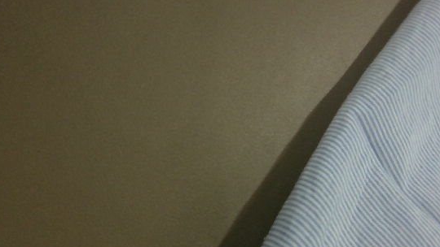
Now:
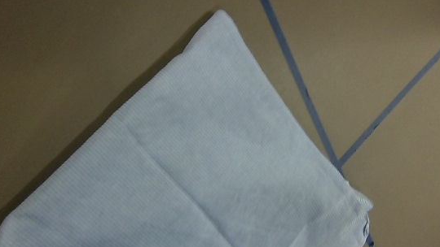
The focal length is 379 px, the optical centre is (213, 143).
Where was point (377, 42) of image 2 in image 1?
out of view
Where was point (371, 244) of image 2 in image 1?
out of view
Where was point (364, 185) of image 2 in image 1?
out of view
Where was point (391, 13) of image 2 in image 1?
out of view
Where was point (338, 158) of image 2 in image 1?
out of view
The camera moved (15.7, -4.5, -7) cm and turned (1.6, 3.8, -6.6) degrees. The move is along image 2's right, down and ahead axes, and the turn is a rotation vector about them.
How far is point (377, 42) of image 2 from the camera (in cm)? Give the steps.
Same point in image 1: out of view, so can't triangulate
Depth ≈ 46.1 cm
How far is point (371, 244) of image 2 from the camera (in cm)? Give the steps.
Same point in image 1: out of view, so can't triangulate
Depth ≈ 46.3 cm
